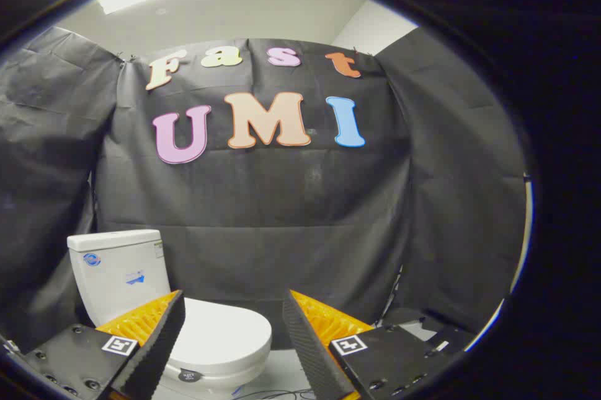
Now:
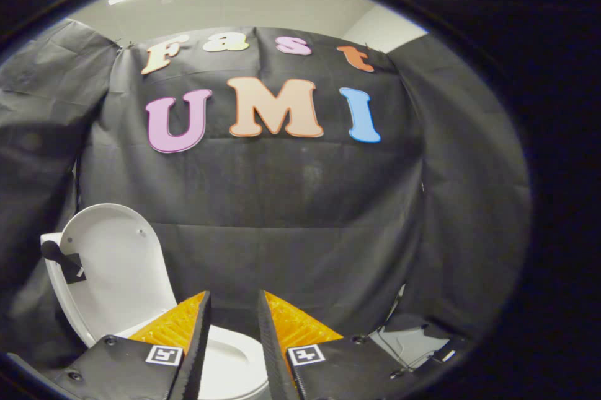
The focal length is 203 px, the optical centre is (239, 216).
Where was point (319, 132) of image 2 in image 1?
[307, 140]
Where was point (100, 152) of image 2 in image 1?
[113, 163]
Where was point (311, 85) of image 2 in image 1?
[299, 96]
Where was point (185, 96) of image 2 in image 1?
[188, 112]
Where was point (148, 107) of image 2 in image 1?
[155, 122]
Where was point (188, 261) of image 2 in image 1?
[195, 259]
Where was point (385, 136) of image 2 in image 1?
[370, 139]
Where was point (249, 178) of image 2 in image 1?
[247, 184]
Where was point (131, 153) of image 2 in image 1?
[141, 164]
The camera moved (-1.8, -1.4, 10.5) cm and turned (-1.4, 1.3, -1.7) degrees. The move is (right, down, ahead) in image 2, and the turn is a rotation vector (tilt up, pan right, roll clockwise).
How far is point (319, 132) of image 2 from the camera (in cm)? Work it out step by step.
In image 1: (307, 140)
Lens distortion: too large to triangulate
Estimated depth ≈ 63.1 cm
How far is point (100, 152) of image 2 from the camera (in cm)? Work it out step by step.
In image 1: (113, 163)
Lens distortion: too large to triangulate
Estimated depth ≈ 70.5 cm
